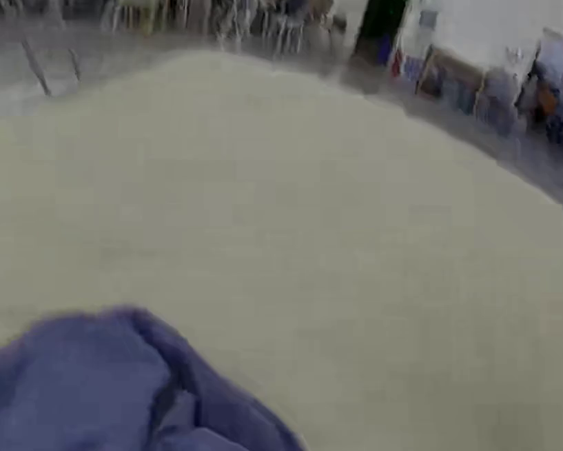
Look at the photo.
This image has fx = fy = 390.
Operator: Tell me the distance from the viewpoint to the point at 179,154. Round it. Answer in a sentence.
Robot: The distance between the lens and the point at 179,154 is 53 cm.
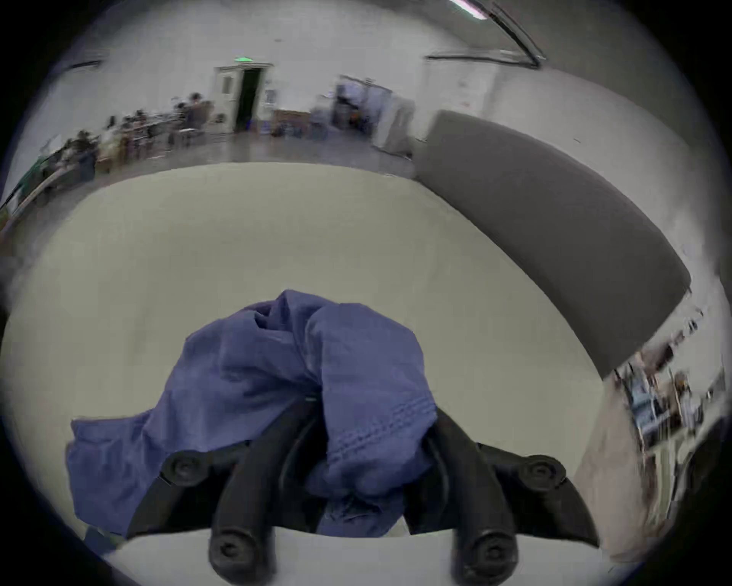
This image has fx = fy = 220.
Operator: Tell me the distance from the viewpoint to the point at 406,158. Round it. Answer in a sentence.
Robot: The distance between the lens and the point at 406,158 is 587 cm.
